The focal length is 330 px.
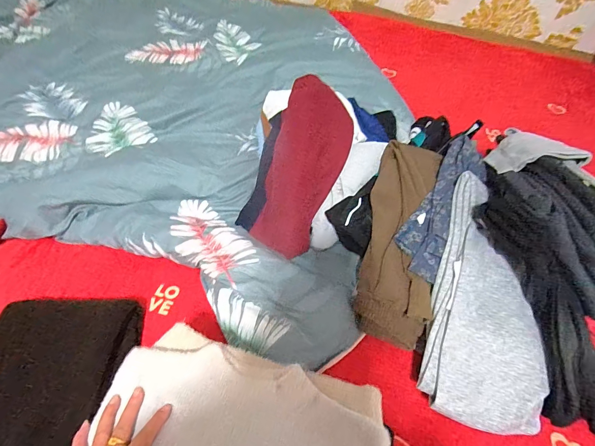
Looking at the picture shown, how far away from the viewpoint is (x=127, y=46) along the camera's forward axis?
3.997ft

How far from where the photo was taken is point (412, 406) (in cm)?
59.6

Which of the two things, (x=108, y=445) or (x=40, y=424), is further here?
(x=40, y=424)

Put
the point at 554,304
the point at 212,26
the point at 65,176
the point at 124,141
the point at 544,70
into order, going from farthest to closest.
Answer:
the point at 212,26
the point at 544,70
the point at 124,141
the point at 65,176
the point at 554,304

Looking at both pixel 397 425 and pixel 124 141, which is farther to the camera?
pixel 124 141

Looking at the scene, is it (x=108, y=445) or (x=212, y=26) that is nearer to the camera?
(x=108, y=445)

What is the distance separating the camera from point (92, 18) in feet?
4.344

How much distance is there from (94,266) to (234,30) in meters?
1.050

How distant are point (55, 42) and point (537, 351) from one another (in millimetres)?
1666

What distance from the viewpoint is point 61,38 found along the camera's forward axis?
123.1cm

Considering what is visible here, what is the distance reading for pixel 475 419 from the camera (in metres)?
0.546

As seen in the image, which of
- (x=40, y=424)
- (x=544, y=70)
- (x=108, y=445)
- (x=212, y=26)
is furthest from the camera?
(x=212, y=26)

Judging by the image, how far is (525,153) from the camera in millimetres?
669

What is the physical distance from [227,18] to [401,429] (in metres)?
1.530

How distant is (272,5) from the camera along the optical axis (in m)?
1.418

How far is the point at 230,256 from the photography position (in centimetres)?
65.3

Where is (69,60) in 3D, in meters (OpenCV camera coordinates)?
(-0.775, -0.554, 1.137)

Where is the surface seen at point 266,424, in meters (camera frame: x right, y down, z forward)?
(-0.042, 0.272, 0.450)

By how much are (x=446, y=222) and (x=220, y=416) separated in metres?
0.504

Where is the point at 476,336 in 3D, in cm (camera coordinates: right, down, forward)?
(30.4, 19.3, 56.9)

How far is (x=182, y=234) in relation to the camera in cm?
68.5

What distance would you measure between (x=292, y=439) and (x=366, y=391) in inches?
4.87

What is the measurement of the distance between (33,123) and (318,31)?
945mm
